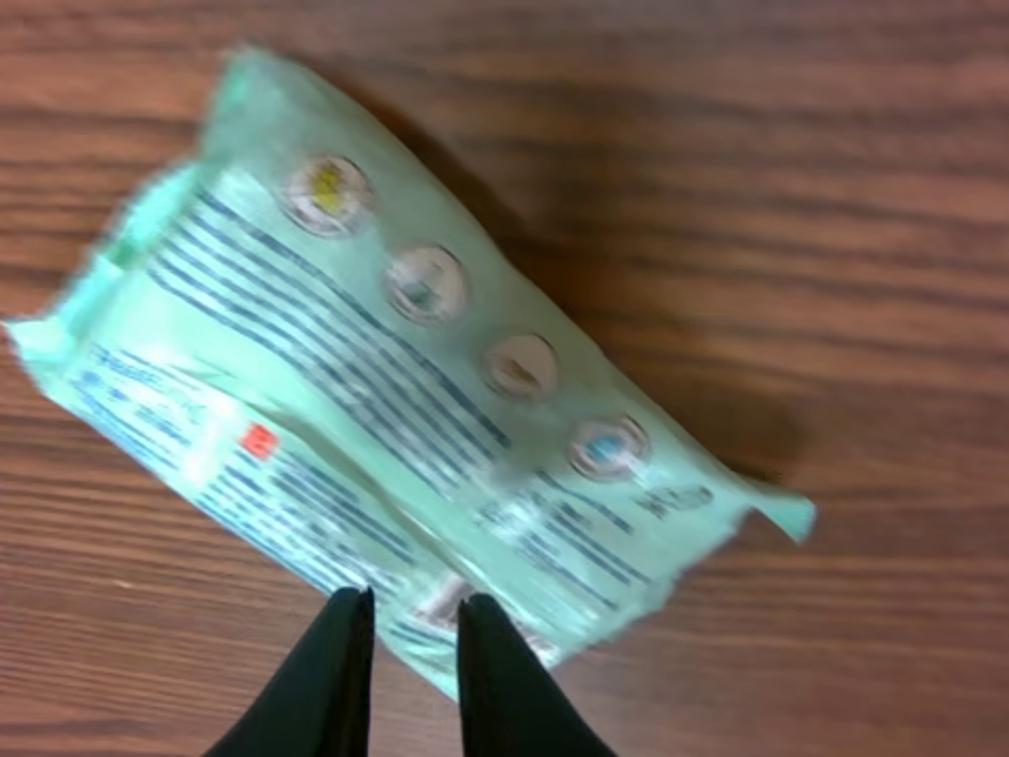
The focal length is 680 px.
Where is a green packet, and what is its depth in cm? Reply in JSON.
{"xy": [297, 337], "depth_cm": 11.0}
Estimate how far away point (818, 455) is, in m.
0.13
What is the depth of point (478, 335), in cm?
10.9
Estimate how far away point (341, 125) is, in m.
0.10
